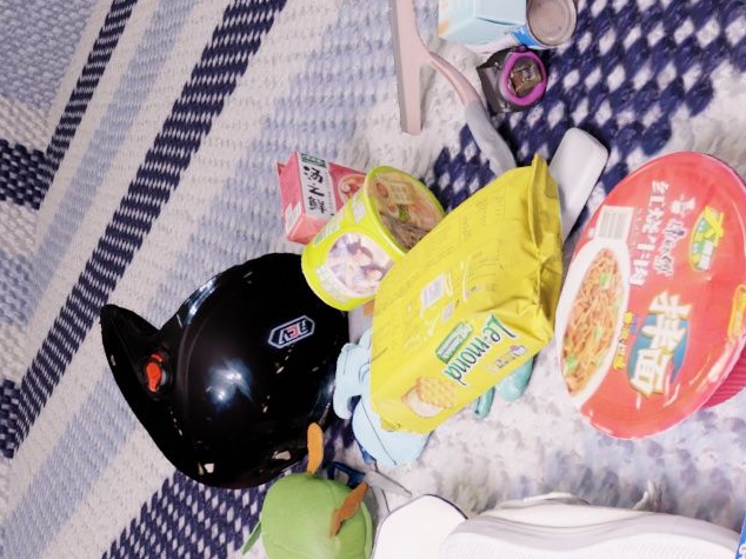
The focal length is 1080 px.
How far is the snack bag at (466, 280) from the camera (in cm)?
90.8
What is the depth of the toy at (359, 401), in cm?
104.6
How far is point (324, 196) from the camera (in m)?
1.151
